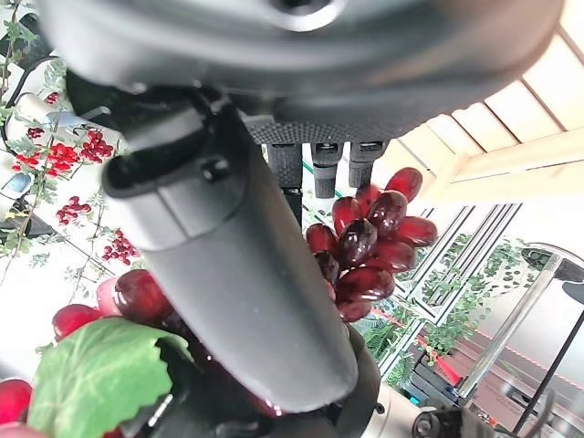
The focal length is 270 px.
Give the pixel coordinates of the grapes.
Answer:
(373, 236)

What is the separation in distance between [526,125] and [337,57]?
0.498 metres

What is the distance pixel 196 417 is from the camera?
103 millimetres

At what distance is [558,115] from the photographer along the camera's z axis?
1.176 feet

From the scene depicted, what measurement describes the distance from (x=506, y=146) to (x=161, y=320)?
0.545 m

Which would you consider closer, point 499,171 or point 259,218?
point 259,218

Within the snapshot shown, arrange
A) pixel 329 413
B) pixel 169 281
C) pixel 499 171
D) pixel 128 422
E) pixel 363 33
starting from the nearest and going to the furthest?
1. pixel 363 33
2. pixel 169 281
3. pixel 128 422
4. pixel 329 413
5. pixel 499 171

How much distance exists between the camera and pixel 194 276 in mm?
64

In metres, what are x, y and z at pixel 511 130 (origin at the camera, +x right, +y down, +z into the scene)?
(0.338, -0.147, 0.421)

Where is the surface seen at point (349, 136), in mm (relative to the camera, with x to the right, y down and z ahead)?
(16, -25, 76)

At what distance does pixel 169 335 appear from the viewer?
110mm

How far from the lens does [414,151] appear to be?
0.572 m

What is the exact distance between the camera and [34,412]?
0.100 m

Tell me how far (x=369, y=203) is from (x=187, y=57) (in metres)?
0.144

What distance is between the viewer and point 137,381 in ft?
0.324

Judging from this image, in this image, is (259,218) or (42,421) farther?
(42,421)

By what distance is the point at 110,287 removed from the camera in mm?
133

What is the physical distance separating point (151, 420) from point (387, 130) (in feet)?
0.407
